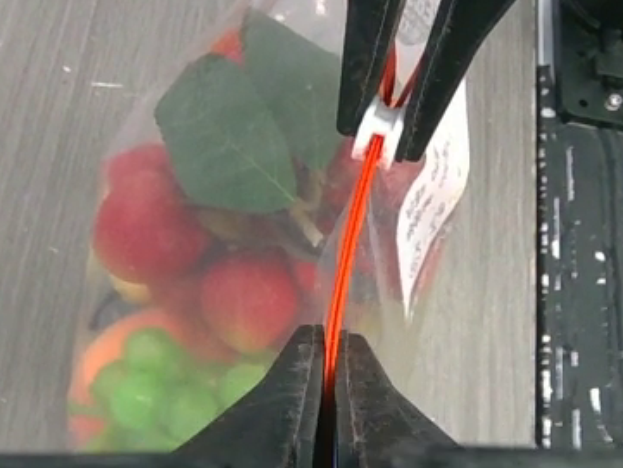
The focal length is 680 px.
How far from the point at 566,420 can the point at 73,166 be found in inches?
12.10

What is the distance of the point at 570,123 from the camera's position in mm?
443

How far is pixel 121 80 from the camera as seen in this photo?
1.336 feet

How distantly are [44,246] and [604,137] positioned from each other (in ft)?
1.153

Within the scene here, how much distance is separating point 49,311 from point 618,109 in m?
0.372

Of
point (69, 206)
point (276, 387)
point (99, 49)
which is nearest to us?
point (276, 387)

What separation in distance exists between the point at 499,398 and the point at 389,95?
0.258 m

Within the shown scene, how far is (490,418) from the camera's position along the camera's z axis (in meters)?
0.359

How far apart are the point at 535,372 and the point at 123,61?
302 millimetres

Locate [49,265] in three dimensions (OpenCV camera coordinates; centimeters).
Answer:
(-13.7, 1.6, 35.8)

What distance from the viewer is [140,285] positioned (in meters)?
0.364

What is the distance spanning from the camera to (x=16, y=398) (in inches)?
12.99

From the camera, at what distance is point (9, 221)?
0.364m

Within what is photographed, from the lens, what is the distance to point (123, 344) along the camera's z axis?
1.151 ft

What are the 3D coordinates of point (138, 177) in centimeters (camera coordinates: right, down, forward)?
(-9.6, -3.1, 38.2)

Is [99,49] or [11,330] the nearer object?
[11,330]

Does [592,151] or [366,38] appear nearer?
[366,38]

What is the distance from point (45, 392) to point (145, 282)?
0.243 feet

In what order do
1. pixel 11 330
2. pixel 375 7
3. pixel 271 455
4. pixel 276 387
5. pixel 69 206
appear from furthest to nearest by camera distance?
pixel 69 206 → pixel 11 330 → pixel 375 7 → pixel 276 387 → pixel 271 455

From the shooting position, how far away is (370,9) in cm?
13.0

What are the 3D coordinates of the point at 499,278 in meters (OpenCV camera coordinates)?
(0.110, 0.026, 0.392)

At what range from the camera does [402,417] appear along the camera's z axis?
9.3 centimetres

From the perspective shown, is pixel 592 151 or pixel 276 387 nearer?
pixel 276 387
